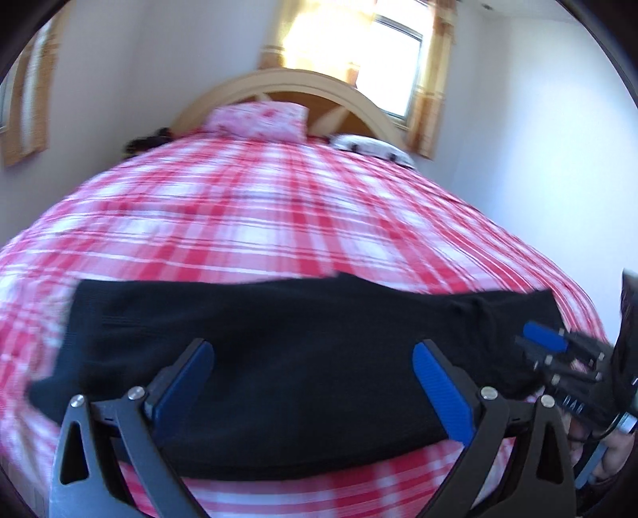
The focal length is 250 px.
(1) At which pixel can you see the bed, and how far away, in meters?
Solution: (278,207), 0.38 m
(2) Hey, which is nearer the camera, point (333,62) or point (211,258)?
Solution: point (211,258)
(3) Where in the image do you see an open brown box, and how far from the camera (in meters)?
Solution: No open brown box visible.
